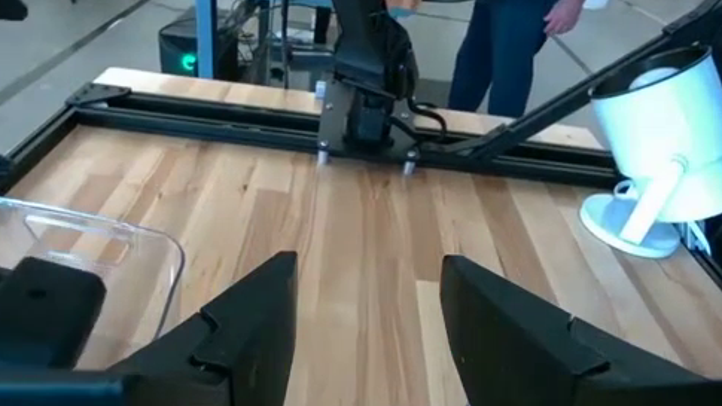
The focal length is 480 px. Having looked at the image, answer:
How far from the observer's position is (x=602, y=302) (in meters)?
0.468

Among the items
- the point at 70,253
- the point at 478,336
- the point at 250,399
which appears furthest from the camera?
the point at 70,253

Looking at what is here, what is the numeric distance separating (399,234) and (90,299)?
13.23 inches

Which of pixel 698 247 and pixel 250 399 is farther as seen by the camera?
pixel 698 247

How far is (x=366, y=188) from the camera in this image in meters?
0.566

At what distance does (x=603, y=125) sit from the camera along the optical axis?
20.34 inches

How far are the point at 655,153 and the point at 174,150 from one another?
52.1 centimetres

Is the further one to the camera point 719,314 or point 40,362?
point 719,314

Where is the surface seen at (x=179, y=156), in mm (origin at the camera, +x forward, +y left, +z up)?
(561, 216, 55)

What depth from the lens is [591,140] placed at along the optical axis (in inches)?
28.69

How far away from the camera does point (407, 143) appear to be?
616 millimetres

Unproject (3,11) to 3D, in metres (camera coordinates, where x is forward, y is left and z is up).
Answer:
(0.167, 0.131, 0.071)

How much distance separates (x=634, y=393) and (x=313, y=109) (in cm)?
66.0

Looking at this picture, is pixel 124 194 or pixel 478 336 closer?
pixel 478 336

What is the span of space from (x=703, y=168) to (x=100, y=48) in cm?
337.3

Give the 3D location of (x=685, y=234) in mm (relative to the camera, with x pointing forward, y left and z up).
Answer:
(568, -371, -36)

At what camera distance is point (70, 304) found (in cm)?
20.7

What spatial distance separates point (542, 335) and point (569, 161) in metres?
0.657

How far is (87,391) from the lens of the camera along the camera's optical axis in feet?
0.110

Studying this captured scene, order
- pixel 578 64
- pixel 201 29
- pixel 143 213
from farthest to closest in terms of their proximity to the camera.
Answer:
pixel 578 64
pixel 201 29
pixel 143 213

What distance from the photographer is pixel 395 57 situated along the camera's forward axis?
53.3 centimetres

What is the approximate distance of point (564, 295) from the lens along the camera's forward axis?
0.468 metres

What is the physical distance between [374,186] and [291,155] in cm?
11.5
